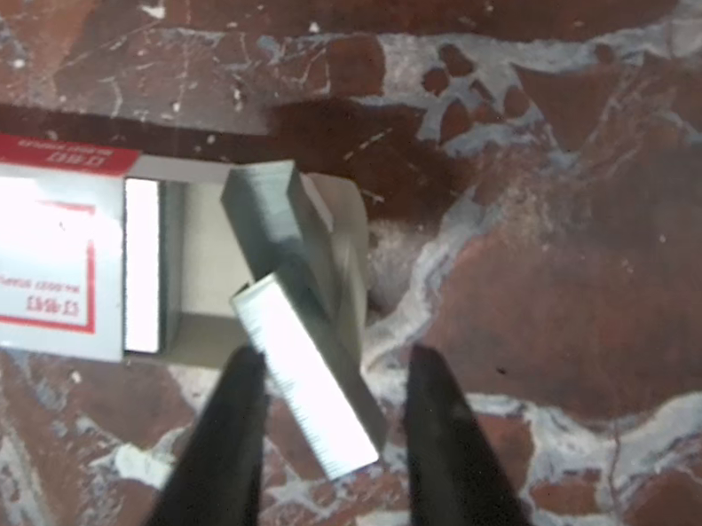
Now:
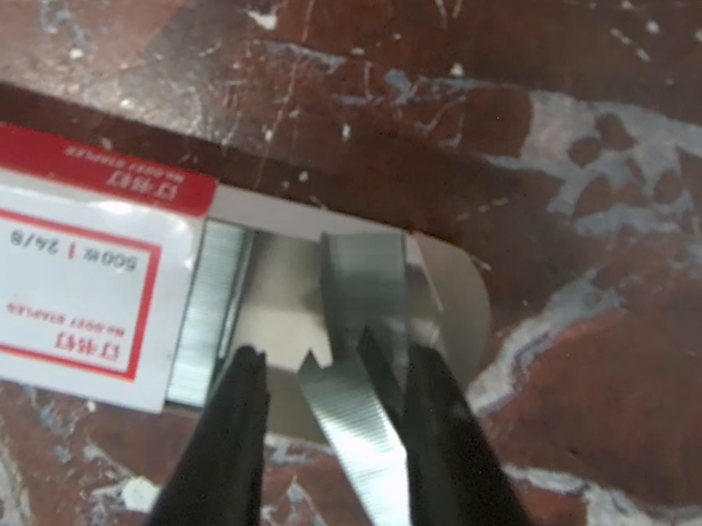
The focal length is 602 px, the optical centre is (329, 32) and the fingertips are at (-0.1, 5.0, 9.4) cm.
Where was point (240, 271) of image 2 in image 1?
[163, 221]
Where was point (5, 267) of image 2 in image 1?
out of view
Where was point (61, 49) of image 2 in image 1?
[7, 61]
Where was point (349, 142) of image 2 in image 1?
[241, 103]
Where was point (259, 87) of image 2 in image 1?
[162, 67]
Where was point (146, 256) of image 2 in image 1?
[84, 216]
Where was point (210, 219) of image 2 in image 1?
[130, 177]
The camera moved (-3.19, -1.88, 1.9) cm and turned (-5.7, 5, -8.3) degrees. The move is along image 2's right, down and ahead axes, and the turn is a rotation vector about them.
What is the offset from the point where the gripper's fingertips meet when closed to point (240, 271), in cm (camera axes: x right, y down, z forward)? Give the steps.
In image 1: (163, 221)
Lens distortion: small
Corrected for the turn = (163, 221) rotated by (5.7, -5, 8.3) degrees = (88, 132)
Shift in x = 88 - 240 = -152 px
Pixels from centre = 88 - 329 = -241 px
Depth = (focal length * move right - pixels from centre * move ahead) / shift = (602 * (-3.19) - (-241) * 1.9) / (-152) = (-1920.38 - (-457.9)) / (-152) = -1462.48 / (-152) = 9.6 cm
Right of the camera: about -1.4 cm
Down from the camera: about 3.6 cm
From the fingertips = (right, down, depth) - fingertips = (-1.4, 3.6, 9.6) - (-0.1, 5.0, 9.4) = (-1.3, -1.4, 0.2) cm
Between the fingers? maybe
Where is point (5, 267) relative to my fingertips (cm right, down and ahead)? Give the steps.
In image 1: out of view, so can't triangulate
Depth: about 9.5 cm
Right of the camera: about -5.1 cm
Down from the camera: about 3.5 cm
From the fingertips = (right, down, depth) - fingertips = (-5.1, 3.5, 9.5) - (-0.1, 5.0, 9.4) = (-5.0, -1.5, 0.1) cm
Between the fingers? maybe
